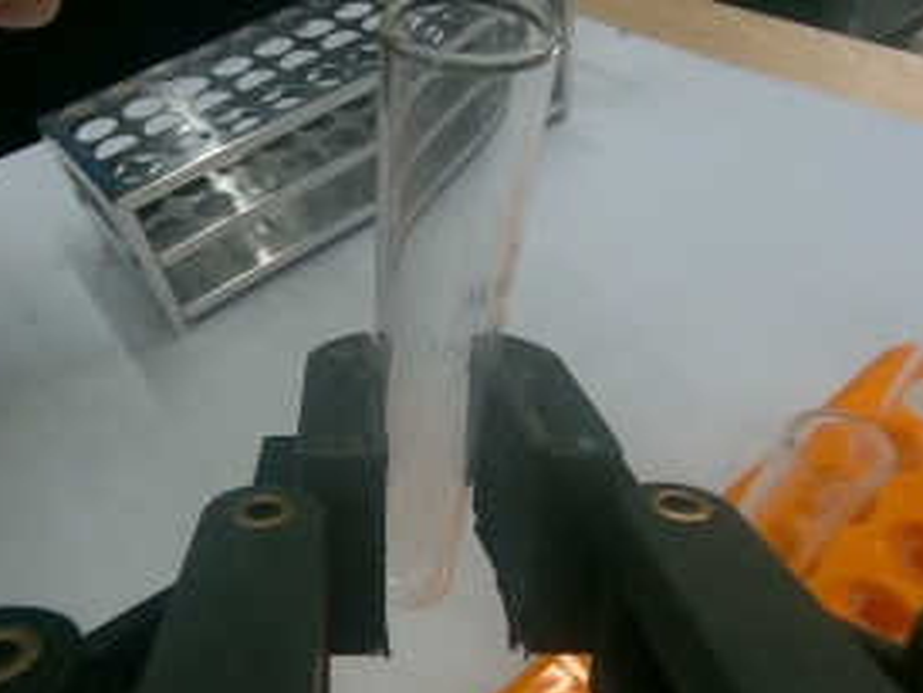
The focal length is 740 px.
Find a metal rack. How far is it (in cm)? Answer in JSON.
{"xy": [214, 153], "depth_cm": 29.3}
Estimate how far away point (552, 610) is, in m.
0.08
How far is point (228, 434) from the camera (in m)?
0.29
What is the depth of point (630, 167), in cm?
36.1
